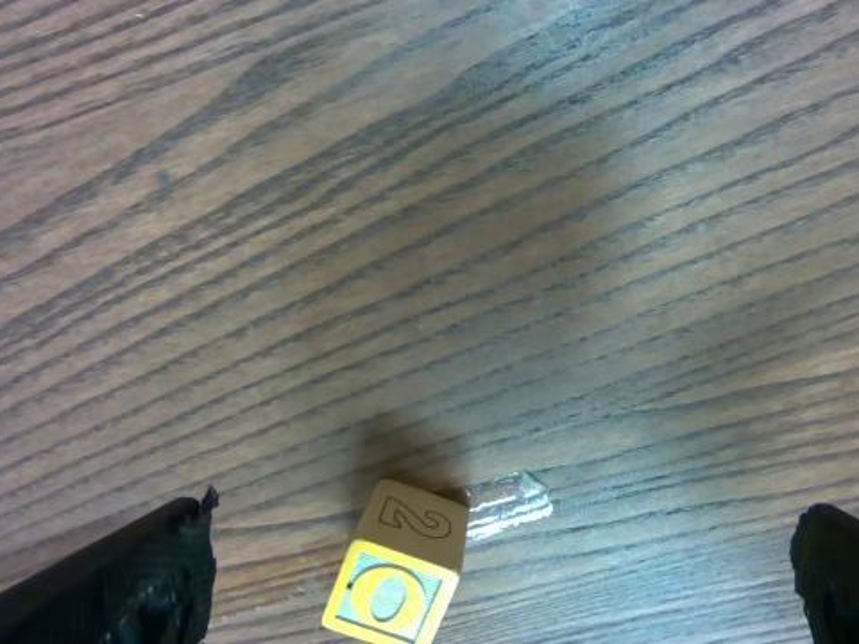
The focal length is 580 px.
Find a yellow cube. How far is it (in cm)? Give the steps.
Location: (398, 580)
Edges: (347, 549), (455, 588)
Apparent span = sqrt((455 - 347)**2 + (588 - 549)**2) = 115 px
True span ~ 3.0 cm
Depth = focal length * true span / apparent span = 580 * 3.0 / 115 = 15.1 cm
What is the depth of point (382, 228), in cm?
15.4
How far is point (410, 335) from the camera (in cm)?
16.3
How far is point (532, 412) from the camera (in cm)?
16.9
